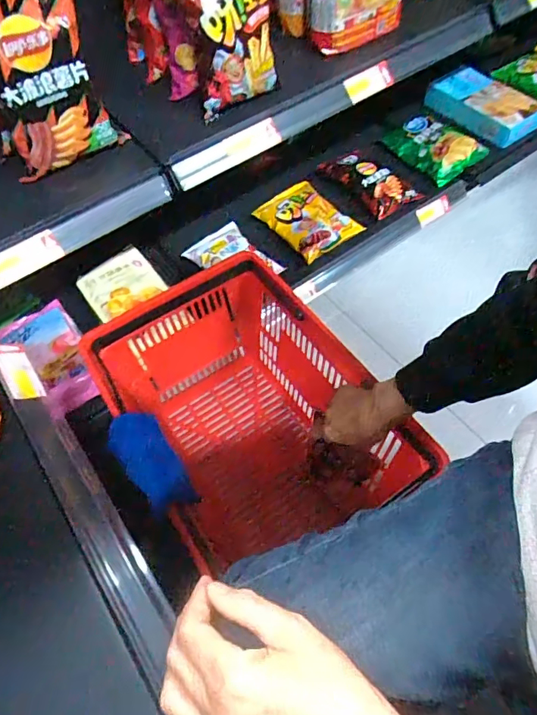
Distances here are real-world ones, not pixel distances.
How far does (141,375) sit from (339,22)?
2.188ft

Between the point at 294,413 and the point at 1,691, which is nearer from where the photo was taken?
the point at 1,691

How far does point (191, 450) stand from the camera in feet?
2.828

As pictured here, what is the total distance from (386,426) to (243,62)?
0.535 meters

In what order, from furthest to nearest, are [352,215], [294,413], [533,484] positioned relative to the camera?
[352,215]
[294,413]
[533,484]

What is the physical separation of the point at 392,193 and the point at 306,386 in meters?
0.488

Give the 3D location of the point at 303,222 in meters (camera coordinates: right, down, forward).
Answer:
(0.073, -0.276, 0.966)

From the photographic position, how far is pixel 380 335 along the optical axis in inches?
40.77

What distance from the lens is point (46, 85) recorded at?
584mm

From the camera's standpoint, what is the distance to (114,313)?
841 millimetres

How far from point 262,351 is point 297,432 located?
164 mm

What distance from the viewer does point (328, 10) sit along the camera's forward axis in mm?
738

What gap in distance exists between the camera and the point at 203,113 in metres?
0.701

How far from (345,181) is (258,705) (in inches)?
37.92

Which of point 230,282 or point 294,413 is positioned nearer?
point 230,282

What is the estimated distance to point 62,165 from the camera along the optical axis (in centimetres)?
65.5

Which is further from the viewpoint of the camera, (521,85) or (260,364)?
(521,85)

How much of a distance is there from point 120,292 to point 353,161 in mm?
589

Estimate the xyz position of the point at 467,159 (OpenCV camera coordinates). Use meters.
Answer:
(0.453, -0.452, 1.072)

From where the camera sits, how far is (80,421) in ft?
2.694

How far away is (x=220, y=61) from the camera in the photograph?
65.3 cm

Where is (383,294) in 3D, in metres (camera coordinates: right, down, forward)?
(0.251, -0.138, 1.029)

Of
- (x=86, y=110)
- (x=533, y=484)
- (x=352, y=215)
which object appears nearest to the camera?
(x=533, y=484)
